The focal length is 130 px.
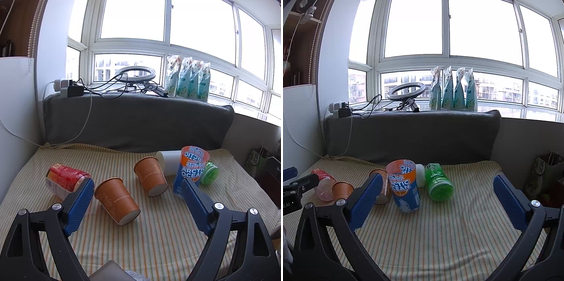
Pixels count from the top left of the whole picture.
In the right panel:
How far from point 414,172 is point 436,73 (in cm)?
51.9

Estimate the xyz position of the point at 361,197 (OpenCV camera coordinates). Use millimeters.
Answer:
(-42, 38, 76)

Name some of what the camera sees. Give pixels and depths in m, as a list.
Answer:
- green cup (438, 183): 0.318 m
- paper bag (544, 172): 0.430 m

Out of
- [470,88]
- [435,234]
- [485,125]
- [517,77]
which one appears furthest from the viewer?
[517,77]

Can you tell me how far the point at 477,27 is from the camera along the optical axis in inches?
36.17

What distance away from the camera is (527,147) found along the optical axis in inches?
19.51

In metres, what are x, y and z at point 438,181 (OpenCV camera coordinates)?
(0.036, 0.102, 0.322)

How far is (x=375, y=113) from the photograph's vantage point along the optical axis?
0.520 meters

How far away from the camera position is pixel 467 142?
517 millimetres

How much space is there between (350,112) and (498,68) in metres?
1.314

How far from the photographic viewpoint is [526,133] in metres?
0.475

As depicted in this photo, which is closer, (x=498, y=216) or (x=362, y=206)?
(x=362, y=206)

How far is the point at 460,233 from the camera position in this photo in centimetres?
22.7

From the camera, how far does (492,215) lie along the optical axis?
0.255 meters

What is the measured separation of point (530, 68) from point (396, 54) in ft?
4.776

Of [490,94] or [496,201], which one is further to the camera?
[490,94]

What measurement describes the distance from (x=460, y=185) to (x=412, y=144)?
0.252m

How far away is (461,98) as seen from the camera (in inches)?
25.27
